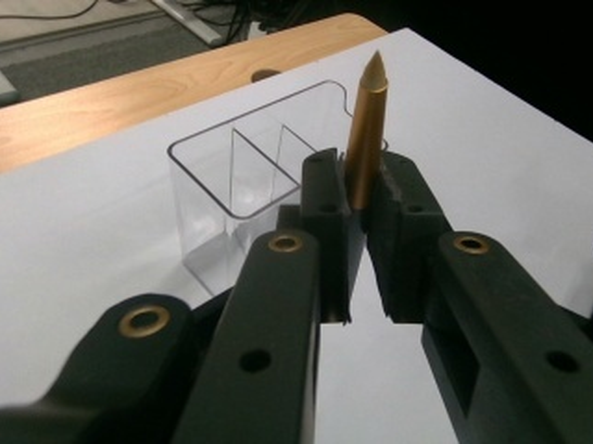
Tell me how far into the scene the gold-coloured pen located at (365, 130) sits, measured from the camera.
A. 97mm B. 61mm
A. 97mm
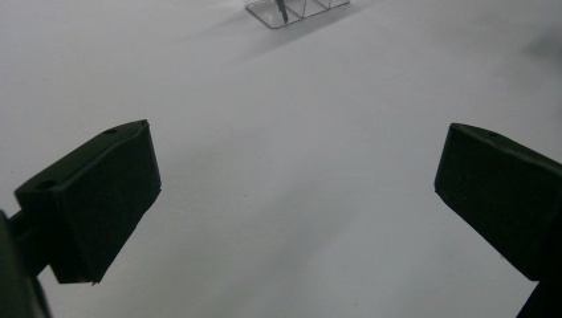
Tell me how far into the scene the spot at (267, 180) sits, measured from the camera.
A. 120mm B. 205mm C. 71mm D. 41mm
B. 205mm
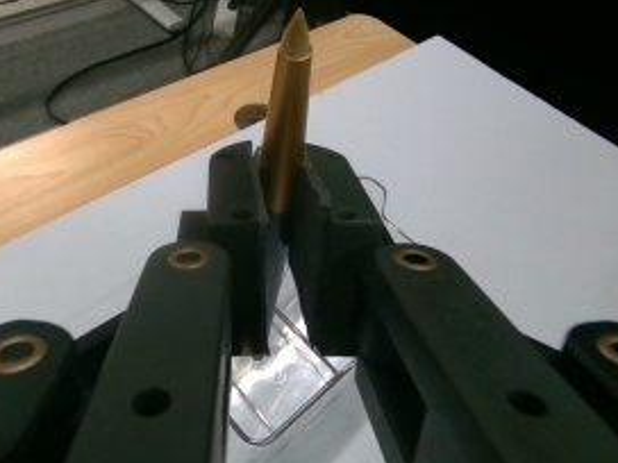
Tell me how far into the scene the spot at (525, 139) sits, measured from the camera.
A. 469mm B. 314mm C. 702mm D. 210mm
A. 469mm
